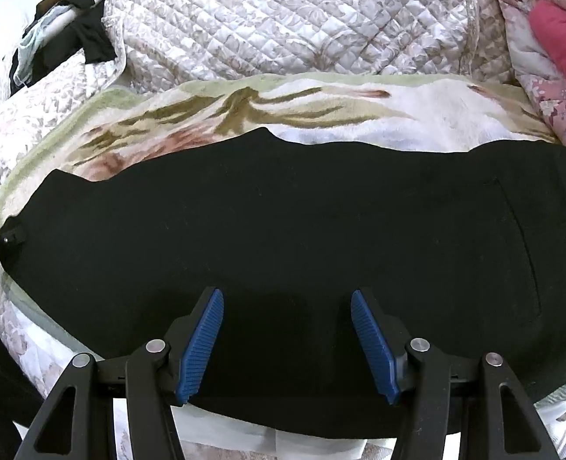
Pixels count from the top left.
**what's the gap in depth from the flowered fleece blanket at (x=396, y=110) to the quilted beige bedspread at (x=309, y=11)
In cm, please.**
9.3 cm.

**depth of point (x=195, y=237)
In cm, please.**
17.1 cm.

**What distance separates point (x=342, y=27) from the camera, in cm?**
35.9 cm.

